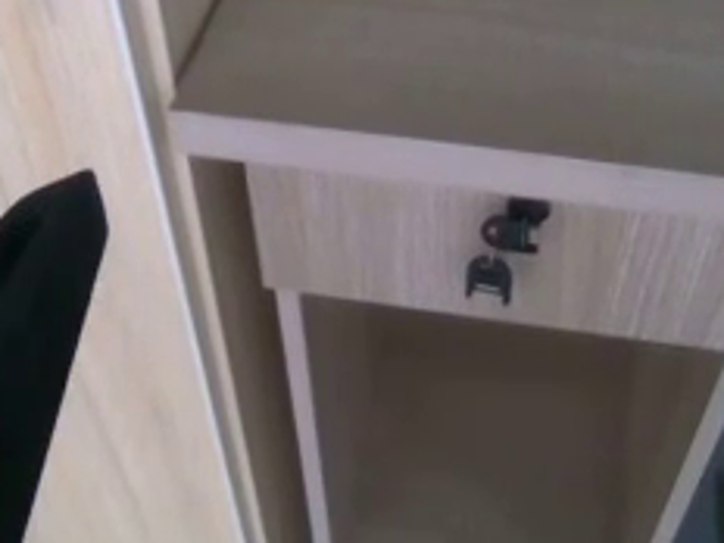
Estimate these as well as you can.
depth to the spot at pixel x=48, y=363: 117 millimetres
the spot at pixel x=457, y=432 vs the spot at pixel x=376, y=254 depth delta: 455 millimetres
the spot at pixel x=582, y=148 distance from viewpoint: 462 millimetres
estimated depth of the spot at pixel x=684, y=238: 498 millimetres
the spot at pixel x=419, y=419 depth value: 1011 millimetres
